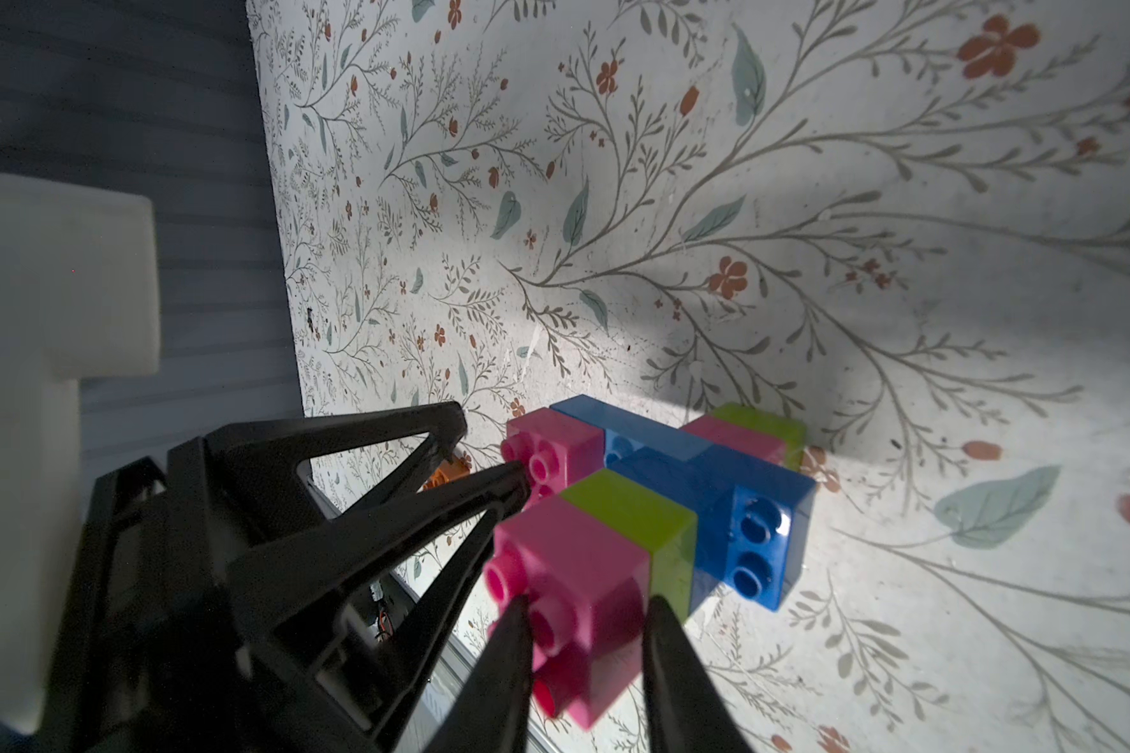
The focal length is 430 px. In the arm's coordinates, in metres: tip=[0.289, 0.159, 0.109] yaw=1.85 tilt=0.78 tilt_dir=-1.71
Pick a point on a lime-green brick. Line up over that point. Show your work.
Lime-green brick: pixel (643, 516)
Going straight down, the gripper lands at: (597, 618)
Gap right in the image ≈ 0.000 m
Gap up in the image ≈ 0.017 m
Image right, in the arm's axes = (cos(yaw), sin(yaw)) = (cos(1.85), sin(1.85)) = (-0.276, 0.961)
Image up, in the arm's axes = (-sin(yaw), cos(yaw)) = (-0.961, -0.276)
Move = gap right · image right + gap up · image up = 0.000 · (-0.276, 0.961) + 0.017 · (-0.961, -0.276) = (-0.016, -0.005) m
New position = tip + move = (0.289, 0.159) + (-0.016, -0.005) = (0.273, 0.154) m
Distance to move = √((-0.016)² + (-0.005)²) = 0.017 m
Lined up before moving (within 0.02 m)? 0.017 < 0.02, so yes
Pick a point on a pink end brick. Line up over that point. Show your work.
Pink end brick: pixel (563, 559)
Going straight down, the gripper lands at: (597, 618)
Gap right in the image ≈ -0.004 m
Gap up in the image ≈ 0.016 m
Image right, in the arm's axes = (cos(yaw), sin(yaw)) = (cos(1.85), sin(1.85)) = (-0.276, 0.961)
Image up, in the arm's axes = (-sin(yaw), cos(yaw)) = (-0.961, -0.276)
Move = gap right · image right + gap up · image up = -0.004 · (-0.276, 0.961) + 0.016 · (-0.961, -0.276) = (-0.014, -0.008) m
New position = tip + move = (0.289, 0.159) + (-0.014, -0.008) = (0.275, 0.151) m
Distance to move = √((-0.014)² + (-0.008)²) = 0.016 m
Lined up before moving (within 0.02 m)? 0.016 < 0.02, so yes
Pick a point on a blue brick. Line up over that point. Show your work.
Blue brick: pixel (631, 431)
Going straight down, the gripper lands at: (597, 618)
Gap right in the image ≈ -0.030 m, ignoring height (the point only appears right of the landing spot because of the viewpoint)
Gap up in the image ≈ 0.023 m
Image right, in the arm's axes = (cos(yaw), sin(yaw)) = (cos(1.85), sin(1.85)) = (-0.276, 0.961)
Image up, in the arm's axes = (-sin(yaw), cos(yaw)) = (-0.961, -0.276)
Move = gap right · image right + gap up · image up = -0.030 · (-0.276, 0.961) + 0.023 · (-0.961, -0.276) = (-0.014, -0.035) m
New position = tip + move = (0.289, 0.159) + (-0.014, -0.035) = (0.275, 0.124) m
Distance to move = √((-0.014)² + (-0.035)²) = 0.038 m
Lined up before moving (within 0.02 m)? 0.038 ≥ 0.02, so no
